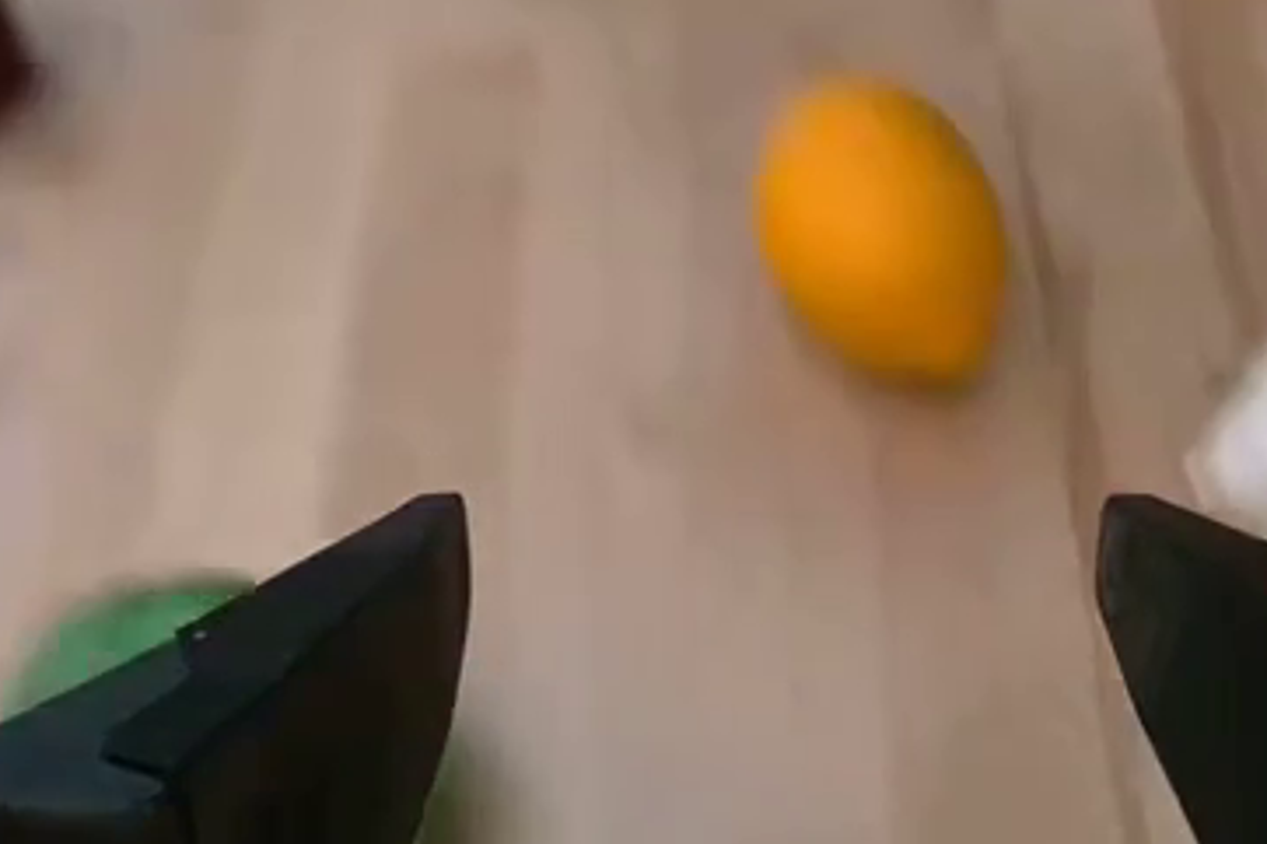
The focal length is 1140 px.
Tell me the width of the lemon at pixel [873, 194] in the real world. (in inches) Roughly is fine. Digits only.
2

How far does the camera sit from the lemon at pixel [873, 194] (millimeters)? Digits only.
258

